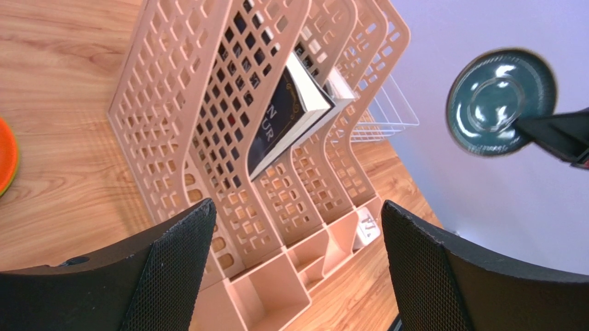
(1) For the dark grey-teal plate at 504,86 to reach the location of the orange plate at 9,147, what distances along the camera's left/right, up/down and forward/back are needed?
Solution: 53.1 centimetres left, 8.9 centimetres down and 12.0 centimetres back
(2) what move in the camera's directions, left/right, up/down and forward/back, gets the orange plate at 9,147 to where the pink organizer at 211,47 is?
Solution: 19.7 centimetres right, 7.1 centimetres up and 4.7 centimetres back
